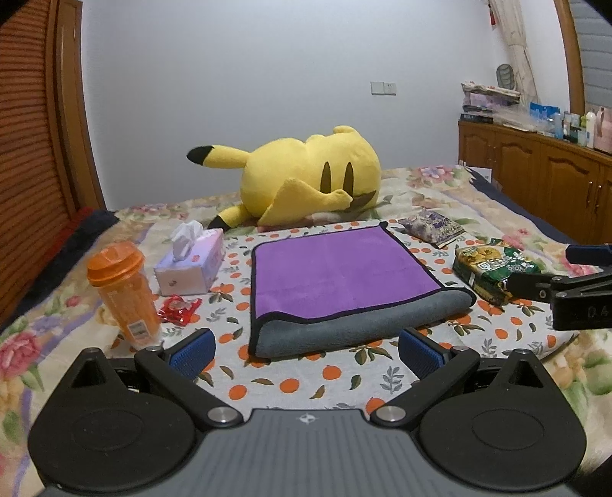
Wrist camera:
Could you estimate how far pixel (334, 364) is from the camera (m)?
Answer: Approx. 0.306 m
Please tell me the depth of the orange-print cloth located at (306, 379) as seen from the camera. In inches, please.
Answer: Approx. 11.4 in
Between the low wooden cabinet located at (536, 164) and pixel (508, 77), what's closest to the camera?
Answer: The low wooden cabinet located at (536, 164)
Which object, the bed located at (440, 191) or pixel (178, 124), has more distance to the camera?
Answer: Pixel (178, 124)
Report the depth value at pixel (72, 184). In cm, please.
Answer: Approx. 66.4 cm
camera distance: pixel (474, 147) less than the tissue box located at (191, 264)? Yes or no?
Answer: No
